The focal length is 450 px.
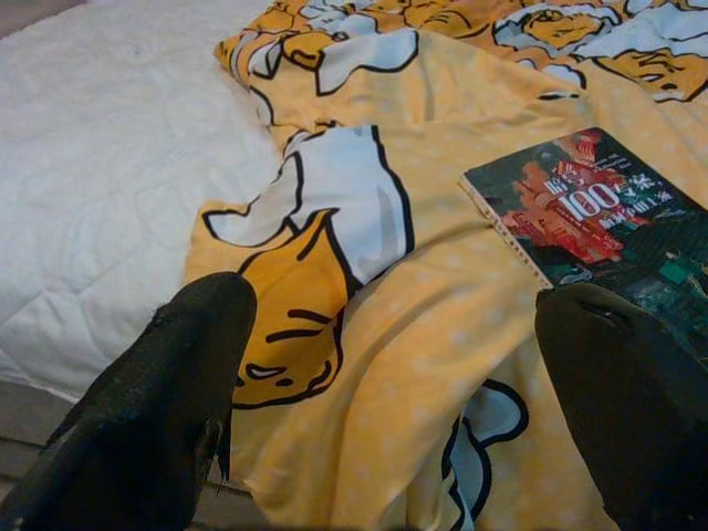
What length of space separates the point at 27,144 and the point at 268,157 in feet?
1.298

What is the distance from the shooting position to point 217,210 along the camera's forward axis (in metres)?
0.426

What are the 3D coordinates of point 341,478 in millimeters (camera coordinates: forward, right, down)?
(308, -11, 144)

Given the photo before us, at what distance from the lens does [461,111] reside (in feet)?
1.452

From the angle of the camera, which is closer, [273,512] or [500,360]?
[500,360]

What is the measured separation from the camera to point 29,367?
1.473ft

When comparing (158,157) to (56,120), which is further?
(56,120)

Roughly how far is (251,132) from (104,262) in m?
0.231

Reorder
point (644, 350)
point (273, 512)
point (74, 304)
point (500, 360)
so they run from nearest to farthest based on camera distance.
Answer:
point (644, 350), point (500, 360), point (273, 512), point (74, 304)

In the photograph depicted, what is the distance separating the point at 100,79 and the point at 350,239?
72.1cm

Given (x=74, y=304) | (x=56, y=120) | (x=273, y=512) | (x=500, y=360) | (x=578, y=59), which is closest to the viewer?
(x=500, y=360)

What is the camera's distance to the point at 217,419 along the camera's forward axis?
81mm

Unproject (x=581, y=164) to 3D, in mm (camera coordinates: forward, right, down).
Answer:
(364, 181, -84)

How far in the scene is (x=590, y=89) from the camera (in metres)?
0.472

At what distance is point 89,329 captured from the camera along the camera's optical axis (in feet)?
1.374

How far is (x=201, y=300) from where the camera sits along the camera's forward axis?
83 mm

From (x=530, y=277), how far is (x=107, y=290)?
0.370m

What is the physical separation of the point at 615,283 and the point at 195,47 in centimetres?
82.8

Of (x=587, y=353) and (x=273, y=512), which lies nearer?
(x=587, y=353)

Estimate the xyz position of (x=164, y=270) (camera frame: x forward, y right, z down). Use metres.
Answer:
(0.413, -0.176, 0.003)

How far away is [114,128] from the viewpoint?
63.1 cm

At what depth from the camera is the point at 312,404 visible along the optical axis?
320 millimetres

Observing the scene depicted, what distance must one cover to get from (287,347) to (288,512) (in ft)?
0.472
